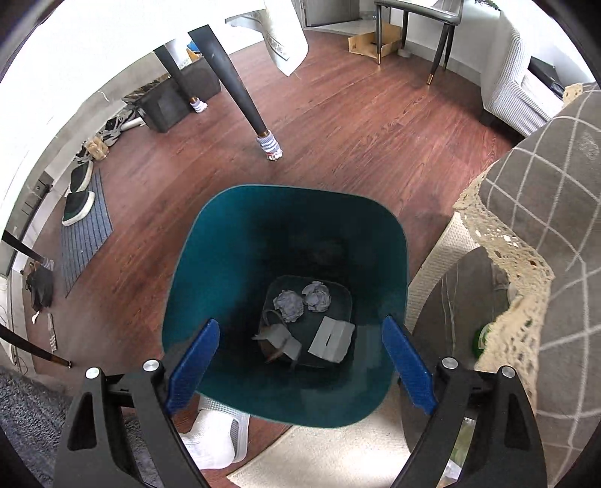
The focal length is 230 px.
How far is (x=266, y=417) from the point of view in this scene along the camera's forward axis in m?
0.15

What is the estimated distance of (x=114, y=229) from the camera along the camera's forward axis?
0.62 meters

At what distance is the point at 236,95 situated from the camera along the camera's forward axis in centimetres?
42.1

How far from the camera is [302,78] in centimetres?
83.1

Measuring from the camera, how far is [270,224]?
31.7 cm

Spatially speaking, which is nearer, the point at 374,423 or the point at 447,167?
the point at 374,423

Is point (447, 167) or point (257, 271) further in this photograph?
point (447, 167)

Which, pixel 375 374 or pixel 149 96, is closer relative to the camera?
pixel 375 374

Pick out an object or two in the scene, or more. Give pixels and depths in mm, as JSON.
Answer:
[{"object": "teal trash bin", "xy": [187, 285], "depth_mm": 235}, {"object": "torn scrap", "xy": [280, 339], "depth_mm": 407}, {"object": "flat folded paper", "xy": [332, 338], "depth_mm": 393}]

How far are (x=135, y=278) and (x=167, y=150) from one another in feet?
1.69

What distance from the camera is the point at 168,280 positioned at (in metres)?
0.53

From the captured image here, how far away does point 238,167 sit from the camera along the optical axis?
0.64 meters

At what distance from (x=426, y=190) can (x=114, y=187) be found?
45.00 inches

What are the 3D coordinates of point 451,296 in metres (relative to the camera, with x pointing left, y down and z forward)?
(-0.252, 0.072, 0.319)

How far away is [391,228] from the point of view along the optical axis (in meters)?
0.22

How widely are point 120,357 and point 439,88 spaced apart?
1674 mm

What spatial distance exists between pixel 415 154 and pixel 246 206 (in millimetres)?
587

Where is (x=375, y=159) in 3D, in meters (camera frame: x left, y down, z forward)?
(-0.218, -0.271, 0.602)
